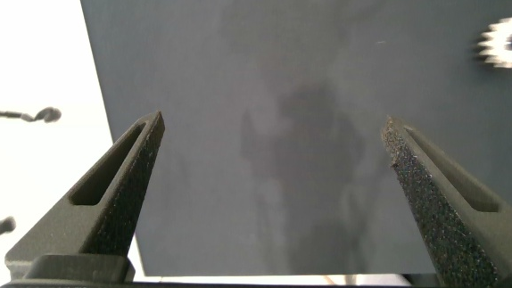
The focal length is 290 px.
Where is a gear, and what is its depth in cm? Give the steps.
Location: (509, 43)
Edge pixels: (506, 19), (506, 67)
Size in pixels = 67 - 19 = 48 px
True size ≈ 4.0 cm
Distance from the camera = focal length · true size / size in pixels = 290 · 4.0 / 48 = 24.2 cm
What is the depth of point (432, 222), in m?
0.090
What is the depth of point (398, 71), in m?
0.289
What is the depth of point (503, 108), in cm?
27.6
